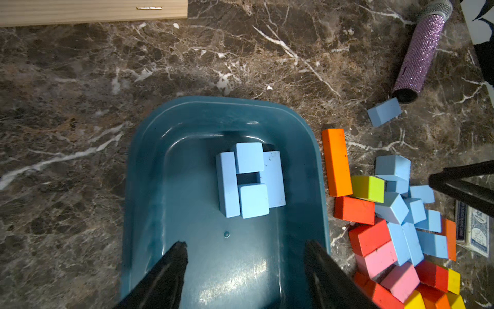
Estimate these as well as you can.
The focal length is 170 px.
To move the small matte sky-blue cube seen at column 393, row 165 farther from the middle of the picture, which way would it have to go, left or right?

right

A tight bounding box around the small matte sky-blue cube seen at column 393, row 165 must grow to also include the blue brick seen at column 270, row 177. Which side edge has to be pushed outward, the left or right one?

left

